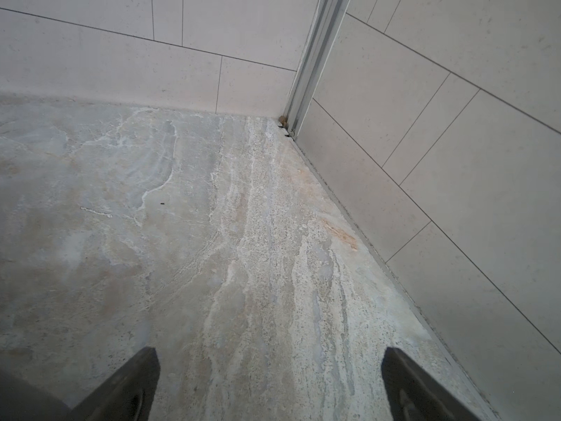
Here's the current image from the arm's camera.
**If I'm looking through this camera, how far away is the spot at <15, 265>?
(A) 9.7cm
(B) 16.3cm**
(B) 16.3cm

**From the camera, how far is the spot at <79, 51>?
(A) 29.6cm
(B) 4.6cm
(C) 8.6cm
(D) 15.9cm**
(A) 29.6cm

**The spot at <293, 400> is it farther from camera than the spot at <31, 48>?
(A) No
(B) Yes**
(A) No

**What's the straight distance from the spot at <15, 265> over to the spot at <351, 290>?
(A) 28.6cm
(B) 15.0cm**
(A) 28.6cm

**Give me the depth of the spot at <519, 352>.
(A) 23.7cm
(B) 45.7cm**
(A) 23.7cm

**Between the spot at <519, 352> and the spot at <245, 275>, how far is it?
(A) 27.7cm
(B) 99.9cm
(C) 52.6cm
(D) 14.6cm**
(A) 27.7cm

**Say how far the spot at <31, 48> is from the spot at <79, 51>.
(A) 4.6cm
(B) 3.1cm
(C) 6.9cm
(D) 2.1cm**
(A) 4.6cm

